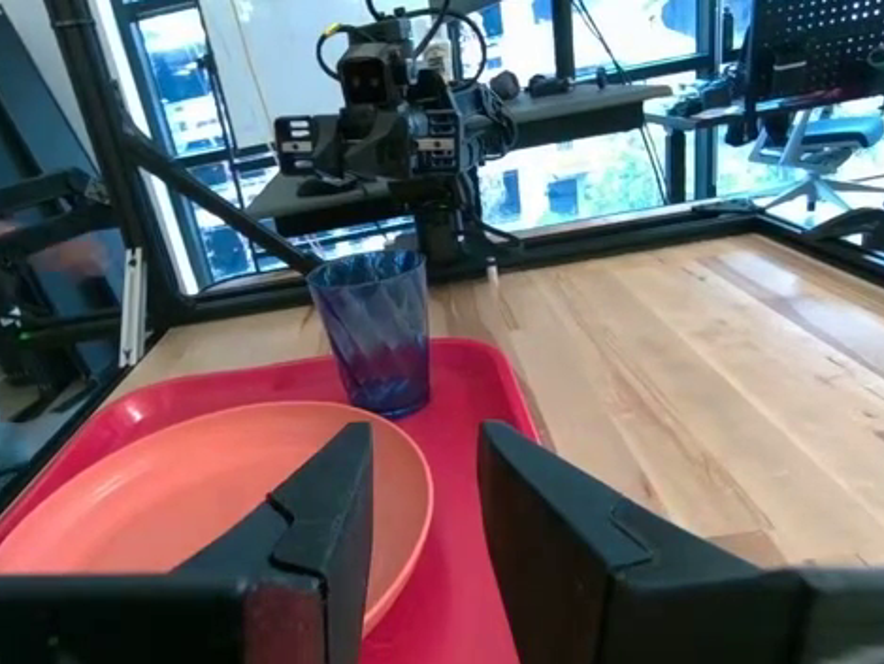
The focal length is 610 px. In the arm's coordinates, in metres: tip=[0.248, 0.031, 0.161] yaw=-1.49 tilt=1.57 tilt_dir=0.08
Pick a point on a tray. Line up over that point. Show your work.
Tray: pixel (443, 638)
Where the gripper would land: below the image
Error right in the image ~ -0.006 m
Error up in the image ~ 0.122 m
Image right, in the arm's axes = (cos(yaw), sin(yaw)) = (cos(-1.49), sin(-1.49)) = (0.081, -0.997)
Image up, in the arm's axes = (-sin(yaw), cos(yaw)) = (0.997, 0.081)
Move = error right * image right + error up * image up = -0.006 * (0.081, -0.997) + 0.122 * (0.997, 0.081) = (0.121, 0.016) m
Target = tip + move = (0.248, 0.031) + (0.121, 0.016) = (0.369, 0.047) m
Distance to move = sqrt(0.121**2 + 0.016**2) = 0.122 m
Lined up to begin with (within 0.02 m)? 0.122 >= 0.02, so no
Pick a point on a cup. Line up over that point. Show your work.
Cup: pixel (368, 285)
Where the gripper would land: below the image
Error right in the image ~ -0.022 m
Error up in the image ~ 0.315 m
Image right, in the arm's axes = (cos(yaw), sin(yaw)) = (cos(-1.49), sin(-1.49)) = (0.081, -0.997)
Image up, in the arm's axes = (-sin(yaw), cos(yaw)) = (0.997, 0.081)
Move = error right * image right + error up * image up = -0.022 * (0.081, -0.997) + 0.315 * (0.997, 0.081) = (0.312, 0.047) m
Target = tip + move = (0.248, 0.031) + (0.312, 0.047) = (0.560, 0.078) m
Distance to move = sqrt(0.312**2 + 0.047**2) = 0.316 m
Lined up to begin with (within 0.02 m)? 0.316 >= 0.02, so no
